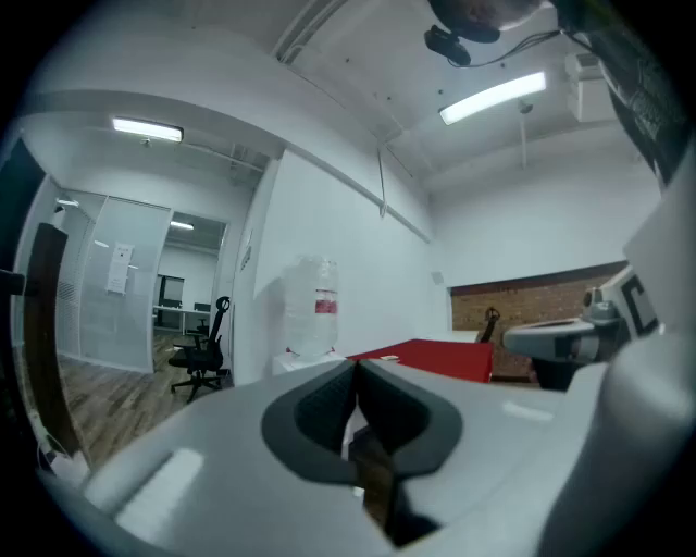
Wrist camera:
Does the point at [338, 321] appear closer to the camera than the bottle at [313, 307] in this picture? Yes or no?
no

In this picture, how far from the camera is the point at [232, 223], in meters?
2.177 m

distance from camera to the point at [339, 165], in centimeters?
120.2 cm

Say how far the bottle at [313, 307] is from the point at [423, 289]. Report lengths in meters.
1.811 m

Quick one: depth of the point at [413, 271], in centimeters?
192.7 cm

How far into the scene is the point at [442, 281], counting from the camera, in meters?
2.313 m

